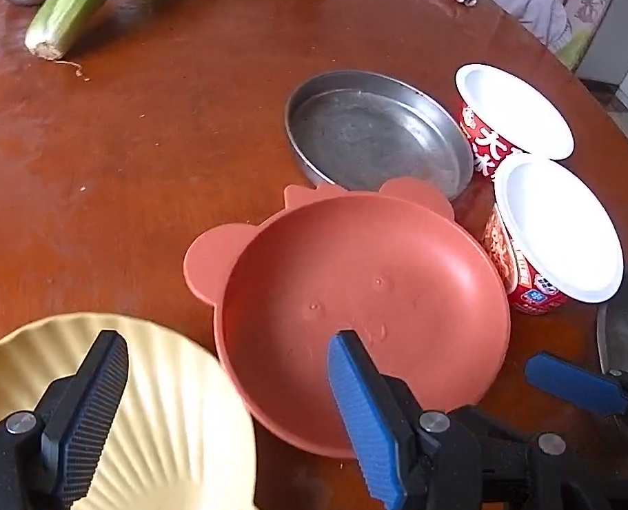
[request] Of the steel pan at column 373, row 134 and the orange bear-faced plate at column 367, row 305, which is a longer way from the camera?
[reply] the steel pan
[request] Tell me how far into the scene the yellow shell-shaped plate at column 126, row 491 sits, measured from the camera.
[reply] 15.3 centimetres
[request] What's the distance from my viewpoint to the table at column 98, row 161?
[reply] 24.6 centimetres
[request] Does the camera see the spot at column 577, row 87 from a shorter distance than the spot at column 183, row 165? Reply YES or NO.
[reply] NO
[request] I want to know how far the spot at column 451, row 151 is from the camera.
[reply] 30.9 centimetres
[request] Determine the distance from the orange bear-faced plate at column 367, row 305 to the yellow shell-shaped plate at column 126, row 491.
[reply] 14.9 centimetres
[request] Along the viewing direction, how far away is the spot at column 547, row 39?
[reply] 113.1 centimetres
